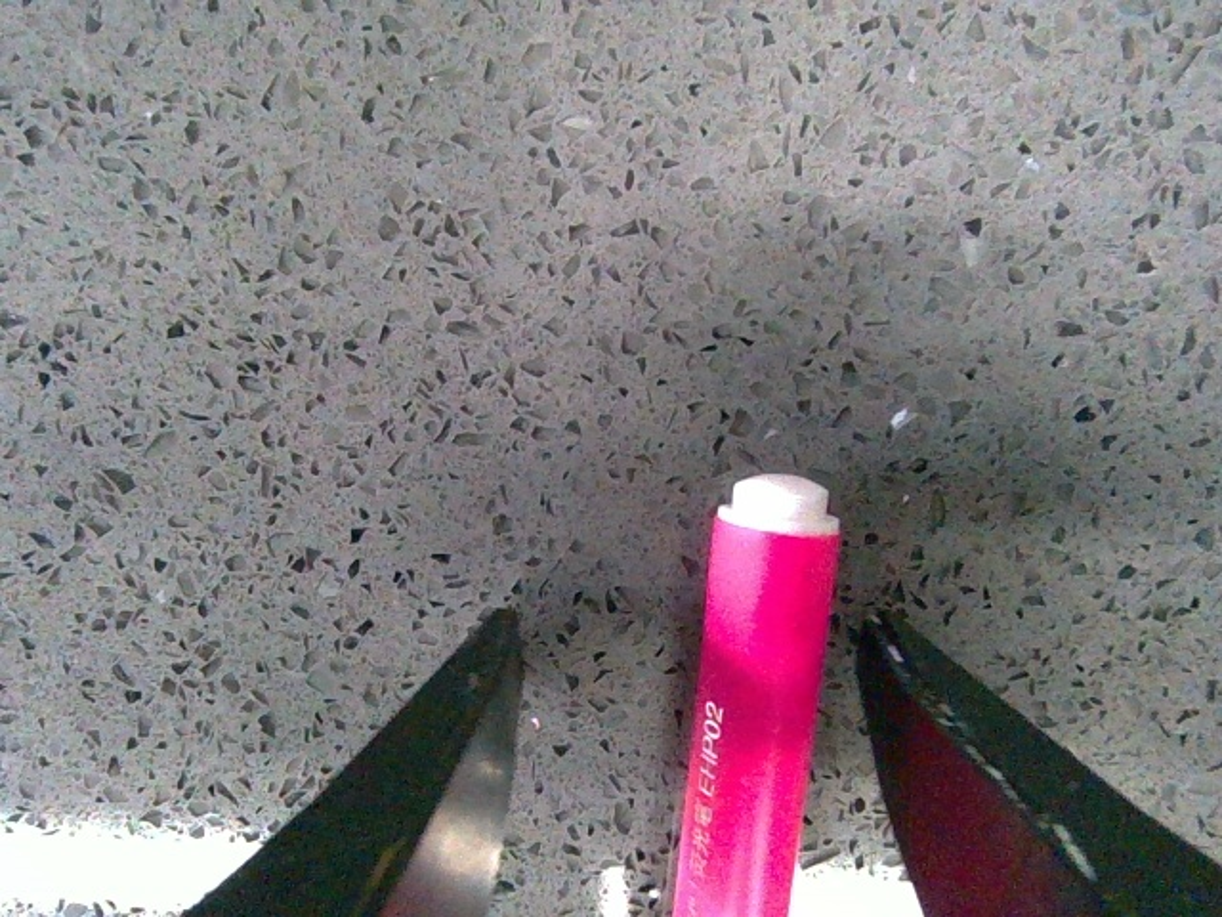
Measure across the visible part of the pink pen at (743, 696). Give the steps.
True size ≈ 1.4 cm
Endpoints: (698, 691), (815, 706)
Size in pixels = √((815 − 698)² + (706 − 691)²) = 118 px
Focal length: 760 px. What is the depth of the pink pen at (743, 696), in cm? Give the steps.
Distance from the camera = focal length × true size ÷ size in pixels = 760 × 1.4 ÷ 118 = 9.0 cm
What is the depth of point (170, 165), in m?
0.099
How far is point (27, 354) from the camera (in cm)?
10.2
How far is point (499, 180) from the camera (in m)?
0.098
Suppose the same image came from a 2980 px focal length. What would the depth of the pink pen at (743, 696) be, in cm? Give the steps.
Distance from the camera = focal length × true size ÷ size in pixels = 2980 × 1.4 ÷ 118 = 35.4 cm
